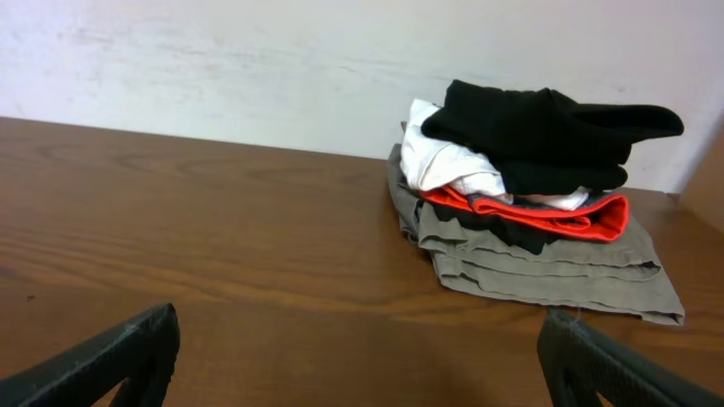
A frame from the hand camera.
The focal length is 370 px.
What's the sideways correction so the jaws line up with the grey garment at pixel (645, 299)?
Best guess: 27.4 cm to the right.

What's the approach distance from the fingertips to the grey garment at pixel (645, 299)?
Something like 20.9 cm.

